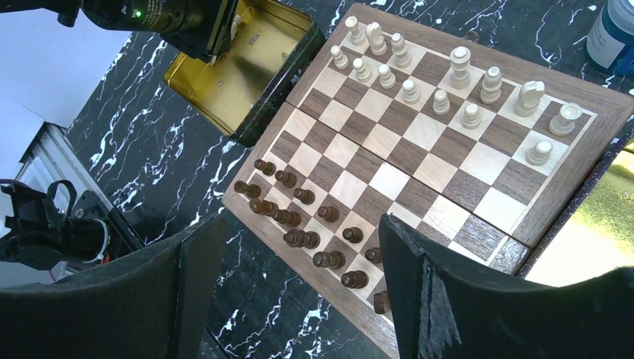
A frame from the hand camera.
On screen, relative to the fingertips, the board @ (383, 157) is higher.
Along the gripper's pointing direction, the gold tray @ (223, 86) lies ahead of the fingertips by 32.2 cm.
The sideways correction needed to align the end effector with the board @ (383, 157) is 7.5 cm to the right.
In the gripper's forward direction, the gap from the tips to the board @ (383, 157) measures 14.2 cm.
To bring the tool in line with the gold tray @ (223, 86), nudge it left.
